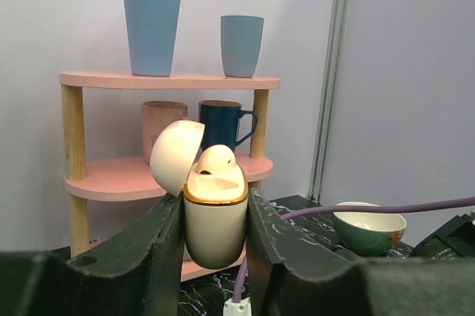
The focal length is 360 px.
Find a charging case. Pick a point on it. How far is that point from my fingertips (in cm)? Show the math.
Where the fingertips would meet: pixel (214, 196), depth ≈ 14.9 cm
Charging case: pixel (212, 183), depth ≈ 11.8 cm
Ahead = object depth - fingertip depth = 11.8 - 14.9 = -3.1 cm
Right of the fingertips ≈ 0.0 cm
Down from the fingertips ≈ -0.8 cm
Total distance = √(ahead² + right² + down²) = √((-3.1)² + 0.0² + (-0.8)²) = 3.2 cm
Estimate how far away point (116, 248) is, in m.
0.082
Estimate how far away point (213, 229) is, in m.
0.115
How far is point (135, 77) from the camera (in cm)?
51.2
